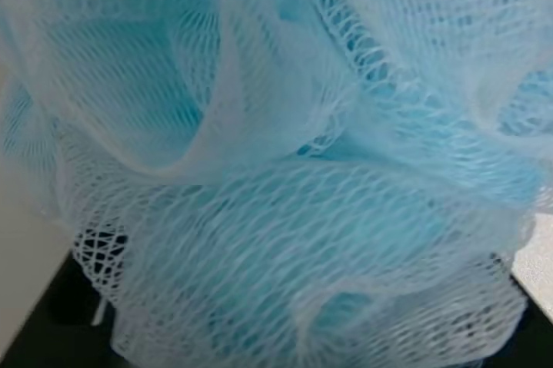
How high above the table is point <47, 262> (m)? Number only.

0.000

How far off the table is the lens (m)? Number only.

0.157

